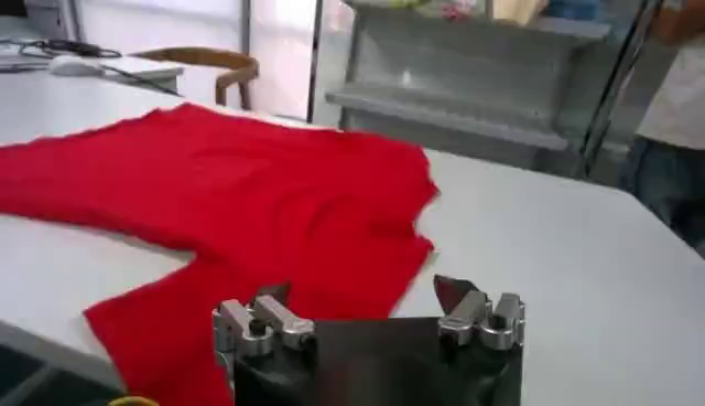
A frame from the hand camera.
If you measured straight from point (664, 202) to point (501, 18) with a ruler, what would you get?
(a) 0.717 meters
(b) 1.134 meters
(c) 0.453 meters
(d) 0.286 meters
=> (a) 0.717 meters
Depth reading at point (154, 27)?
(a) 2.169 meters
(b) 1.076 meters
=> (a) 2.169 meters
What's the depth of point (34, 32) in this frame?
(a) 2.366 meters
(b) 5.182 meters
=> (a) 2.366 meters
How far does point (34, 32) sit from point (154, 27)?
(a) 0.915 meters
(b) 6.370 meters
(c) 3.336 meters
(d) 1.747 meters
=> (a) 0.915 meters
